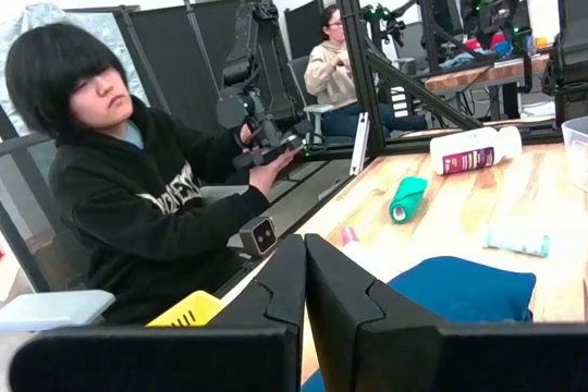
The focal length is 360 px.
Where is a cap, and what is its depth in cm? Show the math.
Location: (511, 139)
Endpoints: (508, 126), (513, 157)
Apparent size = √((513 - 508)² + (157 - 126)²) = 31 px
True size ≈ 5.1 cm
Depth = focal length × true size / apparent size = 360 × 5.1 / 31 = 59.2 cm
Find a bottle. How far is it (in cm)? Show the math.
Location: (469, 150)
Endpoints: (472, 130), (479, 168)
Apparent size = √((479 - 472)² + (168 - 130)²) = 39 px
True size ≈ 6.7 cm
Depth = focal length × true size / apparent size = 360 × 6.7 / 39 = 61.8 cm
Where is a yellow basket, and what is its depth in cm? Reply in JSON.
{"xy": [198, 306], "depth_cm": 36.6}
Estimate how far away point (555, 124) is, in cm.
63.3
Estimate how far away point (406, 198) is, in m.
0.52
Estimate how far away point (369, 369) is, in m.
0.06
